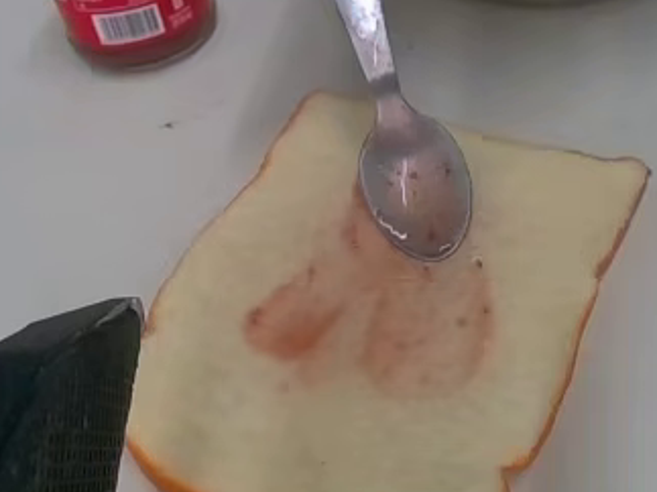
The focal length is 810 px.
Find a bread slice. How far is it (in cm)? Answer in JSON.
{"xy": [310, 411], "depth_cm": 19.0}
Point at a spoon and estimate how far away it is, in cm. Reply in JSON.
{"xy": [401, 155], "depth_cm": 23.3}
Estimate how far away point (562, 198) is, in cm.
22.6
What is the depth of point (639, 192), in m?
0.228
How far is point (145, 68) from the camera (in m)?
0.302
